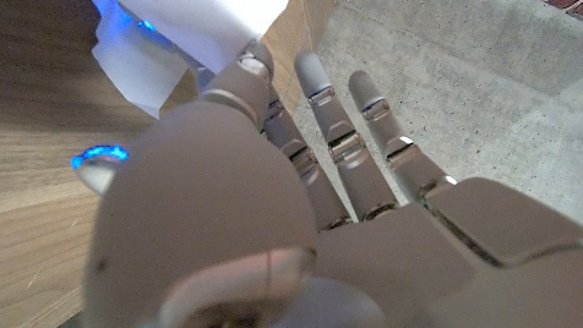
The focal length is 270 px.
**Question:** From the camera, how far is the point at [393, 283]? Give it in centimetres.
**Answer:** Somewhere near 5.5 centimetres.

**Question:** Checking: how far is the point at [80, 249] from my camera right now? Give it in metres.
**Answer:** Approximately 0.195 metres.

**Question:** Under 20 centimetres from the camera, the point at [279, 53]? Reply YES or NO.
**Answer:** NO

